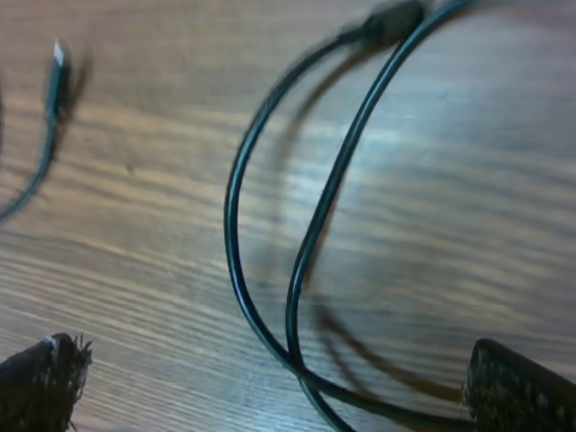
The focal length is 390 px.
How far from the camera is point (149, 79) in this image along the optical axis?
0.181 meters

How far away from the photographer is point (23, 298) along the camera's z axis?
207 mm

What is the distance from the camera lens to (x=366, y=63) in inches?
6.24

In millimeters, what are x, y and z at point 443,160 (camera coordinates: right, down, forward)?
(61, -22, 154)

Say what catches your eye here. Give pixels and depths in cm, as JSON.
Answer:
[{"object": "silver-tipped plug", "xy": [58, 60], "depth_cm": 19.1}]

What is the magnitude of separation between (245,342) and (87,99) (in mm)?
142

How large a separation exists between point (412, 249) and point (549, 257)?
0.050 m

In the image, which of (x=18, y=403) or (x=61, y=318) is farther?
(x=61, y=318)

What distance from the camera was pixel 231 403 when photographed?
183 mm

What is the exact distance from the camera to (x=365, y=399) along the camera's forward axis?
0.167m

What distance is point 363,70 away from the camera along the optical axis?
0.521 feet

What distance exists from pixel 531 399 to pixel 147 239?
16.3cm

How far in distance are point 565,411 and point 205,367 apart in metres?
0.153

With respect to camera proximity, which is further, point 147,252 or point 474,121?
point 147,252

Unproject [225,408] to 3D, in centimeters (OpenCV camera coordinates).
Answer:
(-3.0, 9.1, 18.4)

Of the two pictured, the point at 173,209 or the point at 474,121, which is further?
the point at 173,209

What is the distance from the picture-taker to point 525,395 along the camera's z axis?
0.242 feet

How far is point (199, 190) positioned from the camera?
179 mm
